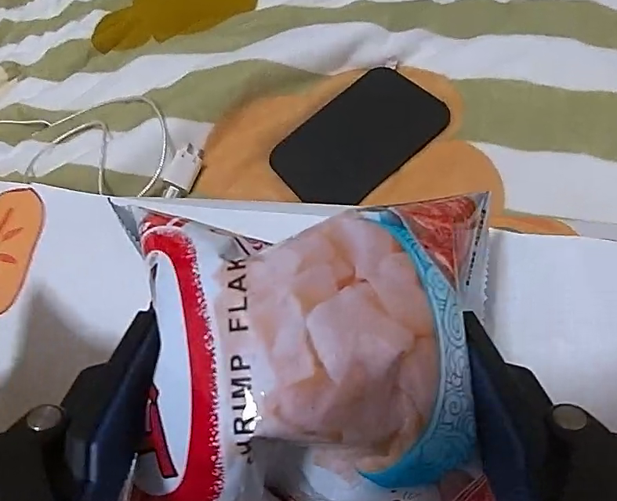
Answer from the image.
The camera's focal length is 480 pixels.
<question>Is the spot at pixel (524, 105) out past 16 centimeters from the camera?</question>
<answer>Yes</answer>
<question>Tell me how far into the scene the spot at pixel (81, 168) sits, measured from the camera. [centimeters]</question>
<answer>48.5 centimeters</answer>
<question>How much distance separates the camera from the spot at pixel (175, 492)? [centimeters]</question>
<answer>8.9 centimeters</answer>
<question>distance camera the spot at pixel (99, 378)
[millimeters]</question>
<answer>89 millimeters</answer>
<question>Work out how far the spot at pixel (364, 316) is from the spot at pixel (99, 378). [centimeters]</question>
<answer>5.5 centimeters</answer>
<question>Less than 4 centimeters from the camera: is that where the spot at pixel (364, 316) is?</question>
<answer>No</answer>
